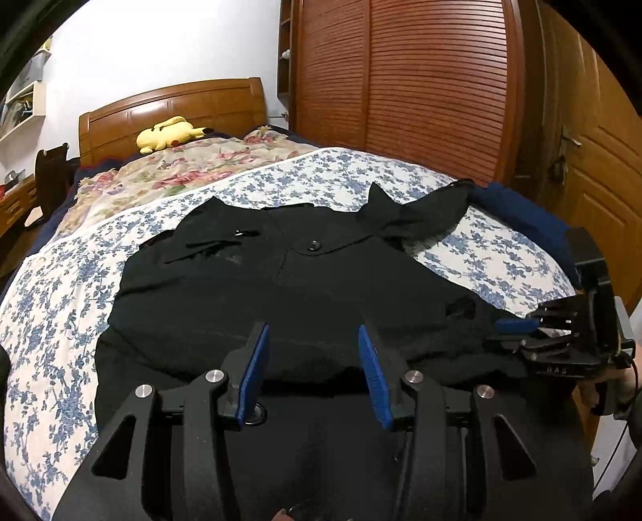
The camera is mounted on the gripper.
Between the spot at pixel (243, 101) and the spot at pixel (238, 384), which is nearer the lens?
A. the spot at pixel (238, 384) B. the spot at pixel (243, 101)

A

How far from the camera would you say the spot at pixel (199, 388) is?
A. 3.8cm B. 6.8cm

B

Which is further into the scene, the spot at pixel (159, 354) or the spot at pixel (154, 309)?
A. the spot at pixel (159, 354) B. the spot at pixel (154, 309)

B

Which is closer to the camera if you compare the spot at pixel (439, 226) and the spot at pixel (370, 126)?
A. the spot at pixel (439, 226) B. the spot at pixel (370, 126)

A

What's the 3D distance the spot at pixel (243, 101) to the spot at pixel (159, 354)?
A. 190.3cm B. 517.8cm C. 313.9cm D. 115.4cm

A

